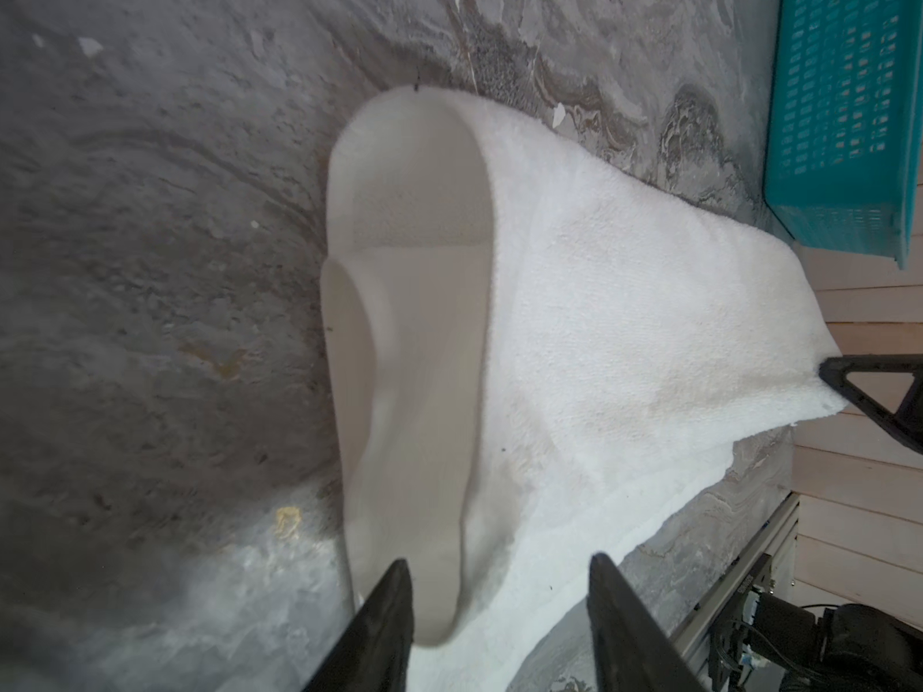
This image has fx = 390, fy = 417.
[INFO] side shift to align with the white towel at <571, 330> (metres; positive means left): -0.028
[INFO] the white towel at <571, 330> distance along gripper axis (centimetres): 7.4
